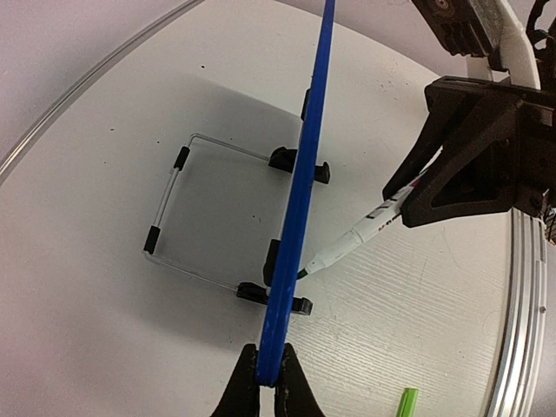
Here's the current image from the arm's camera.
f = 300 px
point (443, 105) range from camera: 15 cm
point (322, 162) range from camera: 37 cm
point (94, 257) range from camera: 27 cm
